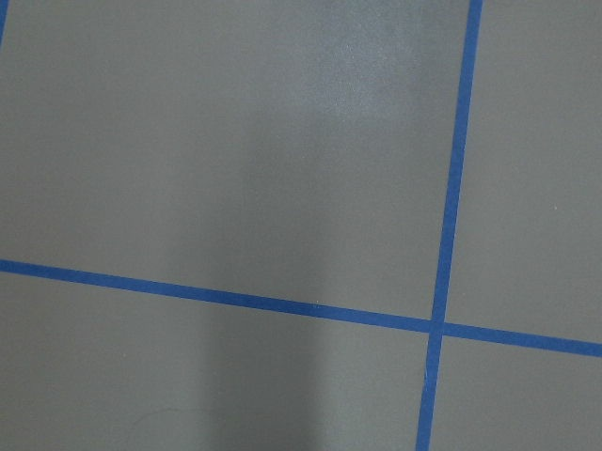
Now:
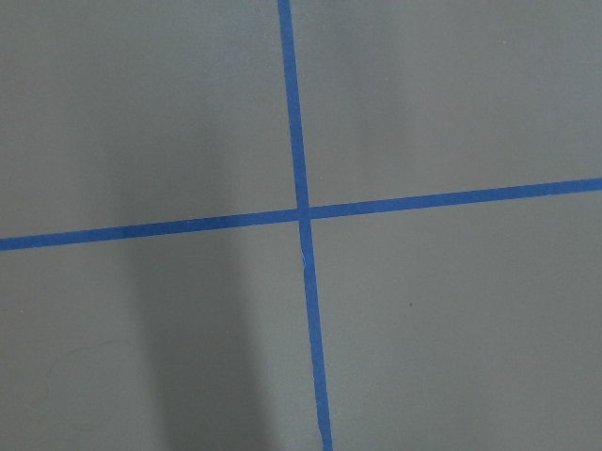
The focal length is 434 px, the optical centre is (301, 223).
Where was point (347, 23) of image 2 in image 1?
[526, 141]
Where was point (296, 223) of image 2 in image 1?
[426, 335]
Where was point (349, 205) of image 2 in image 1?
[488, 330]
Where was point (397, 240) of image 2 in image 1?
[532, 380]
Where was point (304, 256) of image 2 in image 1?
[427, 372]
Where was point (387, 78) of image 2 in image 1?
[557, 206]
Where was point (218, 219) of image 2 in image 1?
[345, 311]
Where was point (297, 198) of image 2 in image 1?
[433, 310]
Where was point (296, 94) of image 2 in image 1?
[456, 201]
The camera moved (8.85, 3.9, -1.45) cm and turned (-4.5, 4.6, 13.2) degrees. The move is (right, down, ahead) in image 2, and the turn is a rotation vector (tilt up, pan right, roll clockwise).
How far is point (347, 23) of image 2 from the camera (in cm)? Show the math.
In image 1: (526, 141)
Lens distortion: small
Without the rotation = (526, 141) rotated by (4.5, -4.6, -13.2) degrees = (460, 64)
Disparity in x = 460 - 347 = 113 px
Pixels from centre = 460 - 301 = 159 px
Depth = (focal length × move right - pixels from centre × move ahead) / disparity = (434 × 8.85 - 159 × (-1.45)) / 113 = (3840.9 - (-230.55)) / 113 = 4071.45 / 113 = 36.0 cm
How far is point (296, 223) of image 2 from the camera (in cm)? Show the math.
In image 1: (426, 335)
Lens distortion: small
Without the rotation = (426, 335) rotated by (4.5, -4.6, -13.2) degrees = (405, 271)
Disparity in x = 405 - 296 = 109 px
Pixels from centre = 405 - 301 = 104 px
Depth = (focal length × move right - pixels from centre × move ahead) / disparity = (434 × 8.85 - 104 × (-1.45)) / 109 = (3840.9 - (-150.8)) / 109 = 3991.7 / 109 = 36.6 cm
